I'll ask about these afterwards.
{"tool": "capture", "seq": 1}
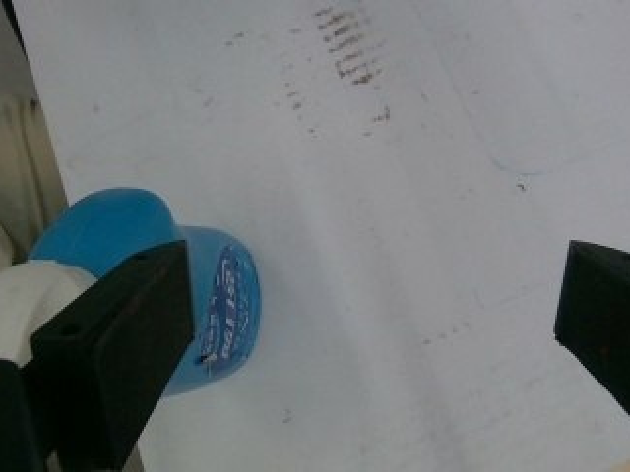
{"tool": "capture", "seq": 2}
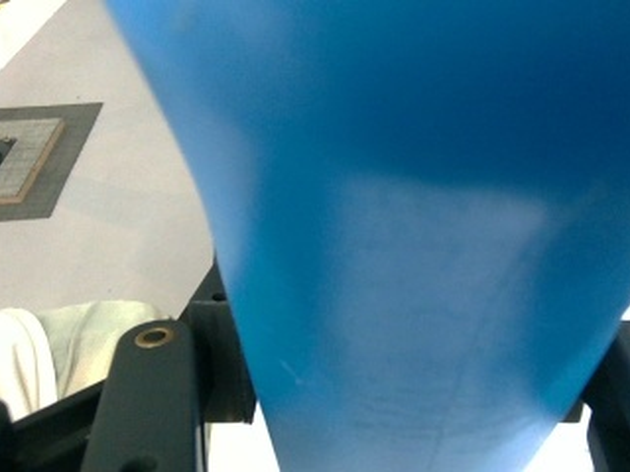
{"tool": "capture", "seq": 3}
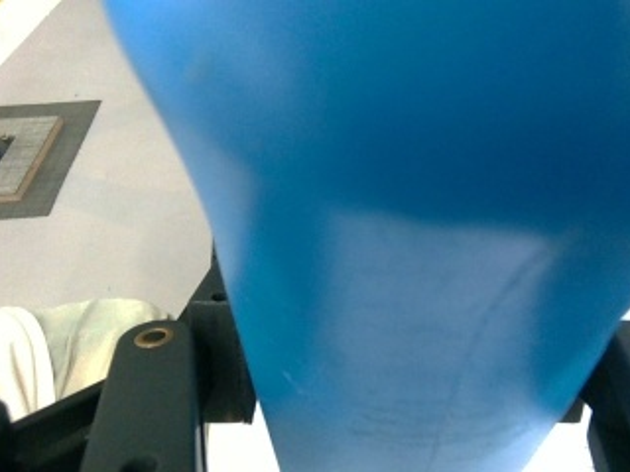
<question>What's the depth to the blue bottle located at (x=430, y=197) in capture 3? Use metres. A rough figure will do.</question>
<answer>The camera is separated from the blue bottle located at (x=430, y=197) in capture 3 by 0.04 meters.</answer>
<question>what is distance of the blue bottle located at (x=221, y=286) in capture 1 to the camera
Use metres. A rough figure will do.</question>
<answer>Seen from the camera, the blue bottle located at (x=221, y=286) in capture 1 lies at a depth of 0.23 meters.</answer>
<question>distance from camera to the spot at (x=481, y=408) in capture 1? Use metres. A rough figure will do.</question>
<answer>The z-distance from the camera to the spot at (x=481, y=408) in capture 1 is 0.28 meters.</answer>
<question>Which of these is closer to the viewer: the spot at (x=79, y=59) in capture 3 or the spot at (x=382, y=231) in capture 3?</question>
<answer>Between the spot at (x=79, y=59) in capture 3 and the spot at (x=382, y=231) in capture 3, the one more in the foreground is the spot at (x=382, y=231) in capture 3.</answer>
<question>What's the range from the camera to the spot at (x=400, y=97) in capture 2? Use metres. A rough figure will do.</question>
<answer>The estimated depth of the spot at (x=400, y=97) in capture 2 from the camera is 0.04 meters.</answer>
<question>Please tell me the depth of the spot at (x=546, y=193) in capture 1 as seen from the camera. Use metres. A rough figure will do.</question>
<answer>The camera is separated from the spot at (x=546, y=193) in capture 1 by 0.30 meters.</answer>
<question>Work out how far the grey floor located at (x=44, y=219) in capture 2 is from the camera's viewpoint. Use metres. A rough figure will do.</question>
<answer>Looking through the camera, the grey floor located at (x=44, y=219) in capture 2 is about 1.24 meters away.</answer>
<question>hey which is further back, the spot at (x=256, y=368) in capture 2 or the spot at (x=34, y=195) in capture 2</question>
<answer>Of the spot at (x=256, y=368) in capture 2 and the spot at (x=34, y=195) in capture 2, the more distant from the viewpoint is the spot at (x=34, y=195) in capture 2.</answer>
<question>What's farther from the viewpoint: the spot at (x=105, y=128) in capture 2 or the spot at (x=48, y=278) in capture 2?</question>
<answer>Ranking the spot at (x=105, y=128) in capture 2 and the spot at (x=48, y=278) in capture 2 by depth, the farther comes out as the spot at (x=105, y=128) in capture 2.</answer>
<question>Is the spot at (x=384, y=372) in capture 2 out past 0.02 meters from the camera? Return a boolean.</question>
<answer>true</answer>
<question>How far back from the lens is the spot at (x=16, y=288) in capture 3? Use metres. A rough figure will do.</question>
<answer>The picture puts the spot at (x=16, y=288) in capture 3 at a depth of 1.08 meters.</answer>
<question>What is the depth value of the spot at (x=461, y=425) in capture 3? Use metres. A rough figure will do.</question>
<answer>By my estimate, the spot at (x=461, y=425) in capture 3 is 0.07 meters from the camera.</answer>
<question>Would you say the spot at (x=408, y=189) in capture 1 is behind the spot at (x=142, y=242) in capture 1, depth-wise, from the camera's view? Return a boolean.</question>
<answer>true</answer>
